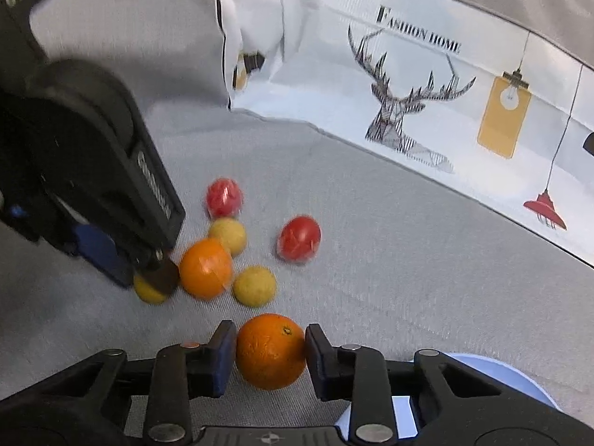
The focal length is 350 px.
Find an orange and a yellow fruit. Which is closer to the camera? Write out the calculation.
Orange: pixel (270, 349), depth ≈ 13.3 cm
Yellow fruit: pixel (255, 288), depth ≈ 21.7 cm
Compare the depths: 13.3 < 21.7
Closer to the camera: orange
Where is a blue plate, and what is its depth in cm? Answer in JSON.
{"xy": [487, 362], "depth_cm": 18.4}
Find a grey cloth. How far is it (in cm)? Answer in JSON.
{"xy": [414, 266], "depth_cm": 27.2}
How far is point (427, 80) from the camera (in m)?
0.42
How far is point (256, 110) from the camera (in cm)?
42.6
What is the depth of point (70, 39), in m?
0.20
